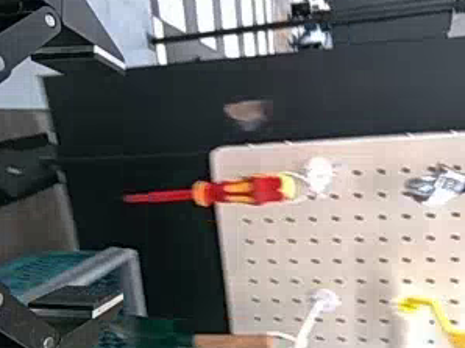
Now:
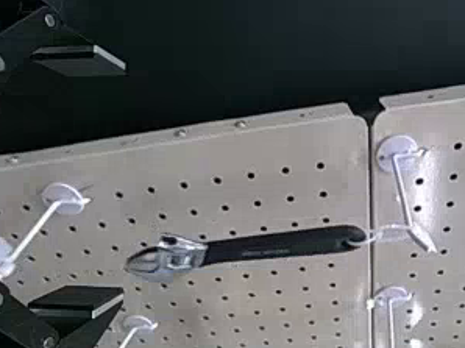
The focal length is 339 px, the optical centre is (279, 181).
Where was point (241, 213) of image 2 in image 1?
hidden
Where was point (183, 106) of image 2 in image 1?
[401, 124]
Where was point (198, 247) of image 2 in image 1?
[463, 178]
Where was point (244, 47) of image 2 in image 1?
[453, 87]
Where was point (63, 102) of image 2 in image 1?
[321, 113]
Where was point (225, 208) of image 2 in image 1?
hidden
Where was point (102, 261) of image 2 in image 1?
[321, 229]
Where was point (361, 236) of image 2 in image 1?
out of view
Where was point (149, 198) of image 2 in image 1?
[376, 179]
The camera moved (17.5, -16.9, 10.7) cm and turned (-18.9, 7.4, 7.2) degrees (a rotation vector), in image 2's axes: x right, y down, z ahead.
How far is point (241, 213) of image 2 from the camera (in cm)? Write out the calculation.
Same point in image 1: hidden, so can't triangulate
Depth by eye ~ 31.3 cm
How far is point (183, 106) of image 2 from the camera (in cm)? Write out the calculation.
Same point in image 1: (401, 124)
Lens distortion: small
With the camera's turn undone = (401, 124) rotated by (18.9, -7.4, -7.2) degrees = (349, -12)
Disparity in x = 349 - 183 = 166 px
Pixels from centre = 349 - 279 = 70 px
Depth = (focal length * move right - pixels from centre * move ahead) / disparity = (339 * 17.5 - 70 * 10.7) / 166 = (5932.5 - 749) / 166 = 5183.5 / 166 = 31.2 cm
